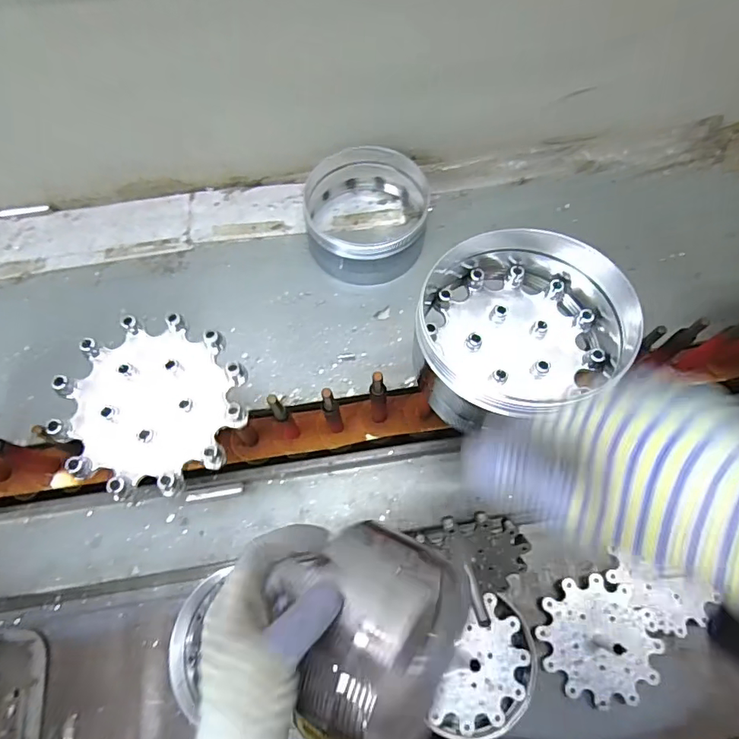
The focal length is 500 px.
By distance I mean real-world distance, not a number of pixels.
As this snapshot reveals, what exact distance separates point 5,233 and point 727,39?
40.77 inches

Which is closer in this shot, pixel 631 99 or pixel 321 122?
pixel 321 122

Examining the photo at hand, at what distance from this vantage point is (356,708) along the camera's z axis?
31.7cm

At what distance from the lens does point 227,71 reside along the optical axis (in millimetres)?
616

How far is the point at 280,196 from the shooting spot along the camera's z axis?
0.709 meters

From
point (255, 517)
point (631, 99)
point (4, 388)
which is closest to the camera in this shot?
point (255, 517)

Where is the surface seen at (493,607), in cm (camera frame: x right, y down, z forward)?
(14.9, 28.5, 59.8)

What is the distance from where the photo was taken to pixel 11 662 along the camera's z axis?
0.611 m

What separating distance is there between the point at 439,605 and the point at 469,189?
0.552m

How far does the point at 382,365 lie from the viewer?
0.611 m

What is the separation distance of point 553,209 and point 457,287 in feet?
1.185

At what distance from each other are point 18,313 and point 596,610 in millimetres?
828

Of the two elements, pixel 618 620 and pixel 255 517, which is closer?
pixel 255 517

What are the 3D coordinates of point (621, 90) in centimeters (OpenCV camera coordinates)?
(40.6, -45.0, 80.2)

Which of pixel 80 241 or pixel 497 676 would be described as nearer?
pixel 497 676

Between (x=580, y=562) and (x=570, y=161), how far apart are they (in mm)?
570

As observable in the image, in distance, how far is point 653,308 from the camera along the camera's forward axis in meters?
0.635

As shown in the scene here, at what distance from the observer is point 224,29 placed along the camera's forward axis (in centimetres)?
58.8

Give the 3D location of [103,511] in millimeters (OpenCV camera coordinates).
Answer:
(-292, 156, 547)

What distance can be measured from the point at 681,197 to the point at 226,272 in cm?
66.6

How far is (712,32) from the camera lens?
70.8 centimetres

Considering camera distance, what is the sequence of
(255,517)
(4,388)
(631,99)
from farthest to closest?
(631,99), (4,388), (255,517)

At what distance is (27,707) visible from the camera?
607 millimetres
